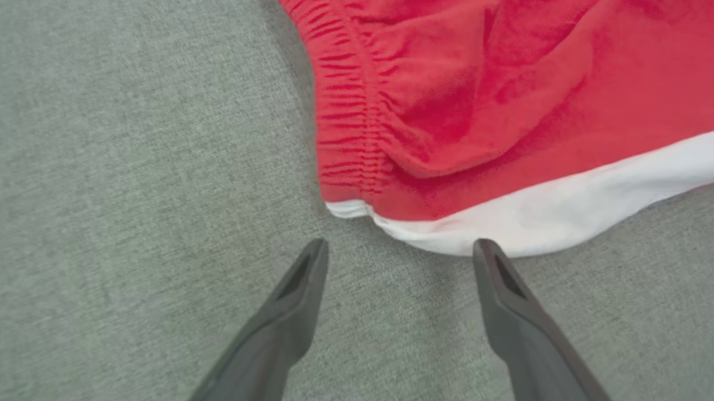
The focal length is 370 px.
Q1. The spot at x=453, y=271 and the spot at x=241, y=54: which of them is farther from the lens?
A1. The spot at x=241, y=54.

Q2. Give me the range from the camera to the spot at x=294, y=250. Answer in cm.
A2. 11.6 cm.

Q3. Depth estimate for the spot at x=154, y=245, please. Answer in cm.
A3. 11.5 cm.

Q4. How far is the spot at x=294, y=250 away from the spot at x=241, y=54, in cm?
A4. 7.5 cm.

Q5. Estimate how far from the lens the spot at x=326, y=215 is. Answer in cm.
A5. 11.9 cm.

